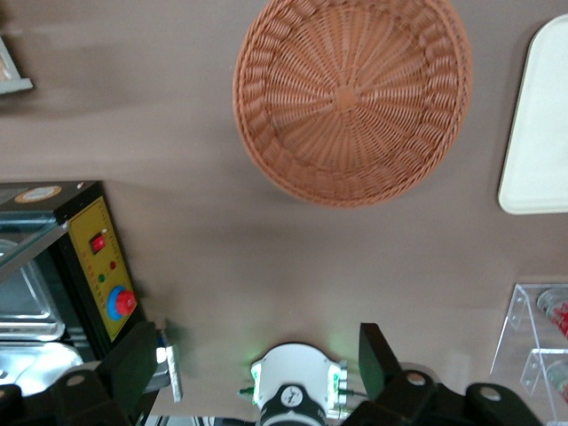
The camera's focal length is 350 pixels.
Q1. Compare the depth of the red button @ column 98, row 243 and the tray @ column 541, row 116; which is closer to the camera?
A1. The tray

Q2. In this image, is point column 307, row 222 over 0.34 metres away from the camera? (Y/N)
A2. Y

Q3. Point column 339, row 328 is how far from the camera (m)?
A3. 0.674 metres

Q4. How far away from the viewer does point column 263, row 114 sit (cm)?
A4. 47.6 centimetres

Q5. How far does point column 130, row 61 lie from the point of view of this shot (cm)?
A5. 47.8 centimetres

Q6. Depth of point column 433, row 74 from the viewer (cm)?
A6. 43.5 centimetres

